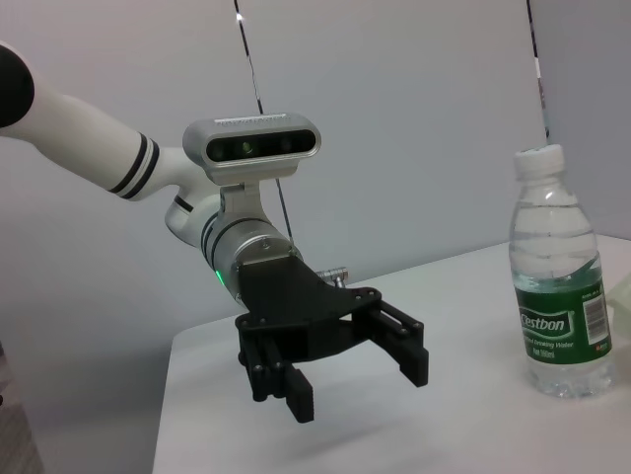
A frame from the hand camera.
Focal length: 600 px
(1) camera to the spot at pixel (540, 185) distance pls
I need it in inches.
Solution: Around 16.3 inches
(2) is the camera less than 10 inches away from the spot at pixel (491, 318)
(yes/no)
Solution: No
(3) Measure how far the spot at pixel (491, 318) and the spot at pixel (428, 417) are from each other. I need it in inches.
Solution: Around 8.0 inches
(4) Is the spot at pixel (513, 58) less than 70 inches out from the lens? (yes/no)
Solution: Yes
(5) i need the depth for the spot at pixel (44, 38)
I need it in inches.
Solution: Around 30.2 inches
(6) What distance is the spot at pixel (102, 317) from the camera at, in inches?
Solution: Around 32.5 inches
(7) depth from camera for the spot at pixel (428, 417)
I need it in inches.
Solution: Around 17.6 inches
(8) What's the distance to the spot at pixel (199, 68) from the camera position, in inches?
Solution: Around 31.7 inches
